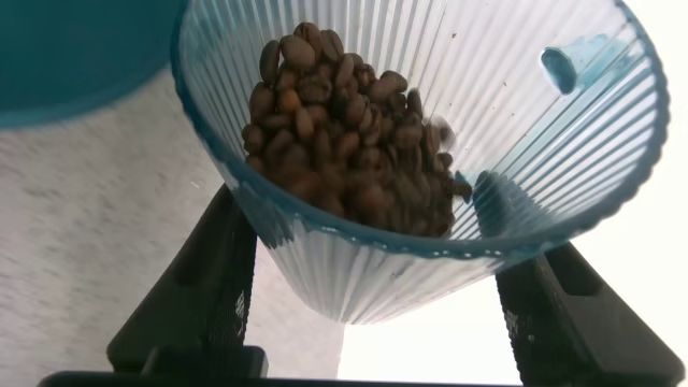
For this image, determine the depth of the point at x=66, y=169. -> around 178 millimetres
The point at x=53, y=224 vs the point at x=149, y=360: is the first one nearer the camera? -> no
Estimate depth: the point at x=119, y=38. -> around 116 millimetres
is the point at x=45, y=360 nearer to camera compared to the point at x=632, y=335 -> no
Tell me the distance from the camera to the point at x=522, y=286. -> around 92 millimetres
